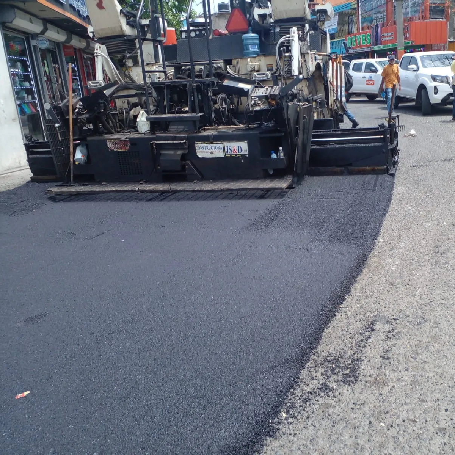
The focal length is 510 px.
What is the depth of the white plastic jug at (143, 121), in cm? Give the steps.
Endpoints: (141, 109), (146, 133)
Physical size ~ 36.9 cm
Apparent size = sqrt((146 - 141)**2 + (133 - 109)**2) = 25 px
Depth = focal length * physical size / apparent size = 510 * 36.9 / 25 = 752.8 cm
